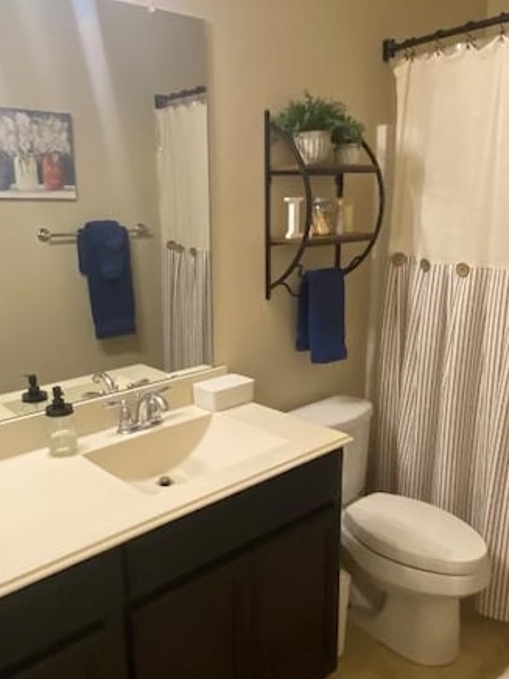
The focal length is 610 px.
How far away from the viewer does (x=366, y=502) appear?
2086 mm

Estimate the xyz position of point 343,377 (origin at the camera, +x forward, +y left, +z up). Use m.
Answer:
(2.38, -0.34, -0.15)

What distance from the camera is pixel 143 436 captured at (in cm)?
161

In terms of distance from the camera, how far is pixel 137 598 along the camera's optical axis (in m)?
1.22

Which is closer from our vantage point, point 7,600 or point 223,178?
point 7,600

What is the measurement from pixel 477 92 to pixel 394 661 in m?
1.81

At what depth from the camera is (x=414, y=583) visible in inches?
72.3

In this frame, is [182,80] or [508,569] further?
[508,569]

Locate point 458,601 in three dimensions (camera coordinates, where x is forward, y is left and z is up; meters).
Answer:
(1.95, -0.64, -0.84)

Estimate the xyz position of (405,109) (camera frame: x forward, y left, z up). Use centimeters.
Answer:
(215, -51, 78)

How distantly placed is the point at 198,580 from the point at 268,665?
1.34 feet

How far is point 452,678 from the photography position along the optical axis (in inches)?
74.3

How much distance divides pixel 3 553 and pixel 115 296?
0.78 meters

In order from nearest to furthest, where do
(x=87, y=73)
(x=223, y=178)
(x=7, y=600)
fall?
1. (x=7, y=600)
2. (x=87, y=73)
3. (x=223, y=178)

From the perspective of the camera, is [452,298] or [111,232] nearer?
[111,232]

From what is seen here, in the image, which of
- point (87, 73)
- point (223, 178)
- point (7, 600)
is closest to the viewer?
point (7, 600)

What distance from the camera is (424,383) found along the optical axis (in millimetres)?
2242

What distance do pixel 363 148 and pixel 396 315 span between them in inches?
24.2

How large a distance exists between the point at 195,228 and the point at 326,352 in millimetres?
630

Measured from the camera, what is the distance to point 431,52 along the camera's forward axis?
2.12 metres

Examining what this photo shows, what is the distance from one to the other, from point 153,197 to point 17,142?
39cm

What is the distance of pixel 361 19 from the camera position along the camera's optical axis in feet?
6.89

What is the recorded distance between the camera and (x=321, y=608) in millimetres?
1682
